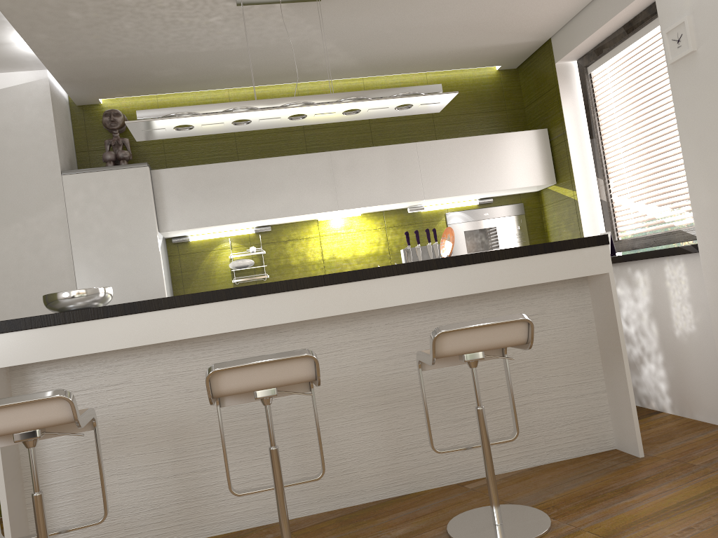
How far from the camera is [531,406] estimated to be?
324 centimetres

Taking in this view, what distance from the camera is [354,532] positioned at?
8.84 ft

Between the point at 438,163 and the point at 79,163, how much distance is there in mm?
2591

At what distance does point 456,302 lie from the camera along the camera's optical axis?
321 cm

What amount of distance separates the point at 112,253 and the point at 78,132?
108 cm

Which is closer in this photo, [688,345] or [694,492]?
[694,492]

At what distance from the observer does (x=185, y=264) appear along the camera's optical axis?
4.54 meters

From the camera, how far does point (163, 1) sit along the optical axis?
321 cm

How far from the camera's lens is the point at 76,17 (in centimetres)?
324

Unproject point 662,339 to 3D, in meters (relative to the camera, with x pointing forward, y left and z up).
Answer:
(3.82, -1.87, -0.43)

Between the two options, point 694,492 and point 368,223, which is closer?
point 694,492

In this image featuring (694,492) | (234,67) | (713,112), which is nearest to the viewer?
(694,492)

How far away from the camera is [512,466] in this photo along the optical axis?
3.20m

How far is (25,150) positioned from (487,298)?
3018 millimetres

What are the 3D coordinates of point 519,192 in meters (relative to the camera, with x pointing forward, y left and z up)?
(4.99, -1.29, 0.61)

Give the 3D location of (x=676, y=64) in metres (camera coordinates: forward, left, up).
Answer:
(3.23, -1.65, 1.06)

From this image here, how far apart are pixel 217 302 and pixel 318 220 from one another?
2036 millimetres

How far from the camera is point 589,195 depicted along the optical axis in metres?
4.55

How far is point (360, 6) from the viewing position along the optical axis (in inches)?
142

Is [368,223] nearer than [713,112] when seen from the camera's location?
No

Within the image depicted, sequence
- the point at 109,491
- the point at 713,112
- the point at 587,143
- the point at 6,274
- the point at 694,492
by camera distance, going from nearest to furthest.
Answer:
the point at 694,492
the point at 109,491
the point at 713,112
the point at 6,274
the point at 587,143

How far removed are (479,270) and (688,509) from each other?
1310 millimetres

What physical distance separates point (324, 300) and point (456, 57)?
2.64 meters
